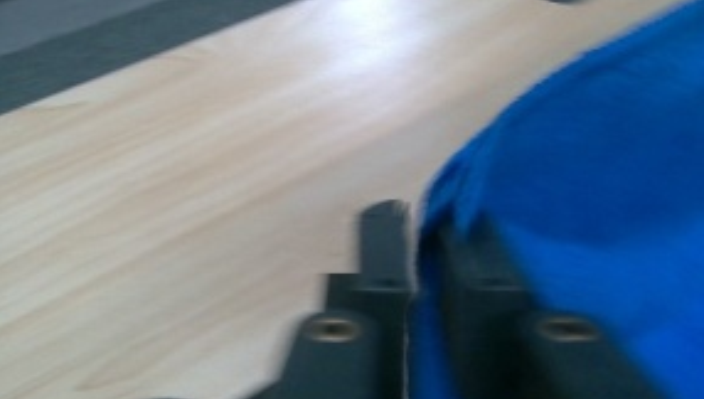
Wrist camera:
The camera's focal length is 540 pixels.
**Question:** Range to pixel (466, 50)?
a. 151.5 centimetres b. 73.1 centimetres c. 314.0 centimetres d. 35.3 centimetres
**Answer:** d

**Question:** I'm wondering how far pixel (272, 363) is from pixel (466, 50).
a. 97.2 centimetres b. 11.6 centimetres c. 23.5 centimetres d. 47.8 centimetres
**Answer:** c

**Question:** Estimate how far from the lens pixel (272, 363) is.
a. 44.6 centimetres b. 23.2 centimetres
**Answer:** b

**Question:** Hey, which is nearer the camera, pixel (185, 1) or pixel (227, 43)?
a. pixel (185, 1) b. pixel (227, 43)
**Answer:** b

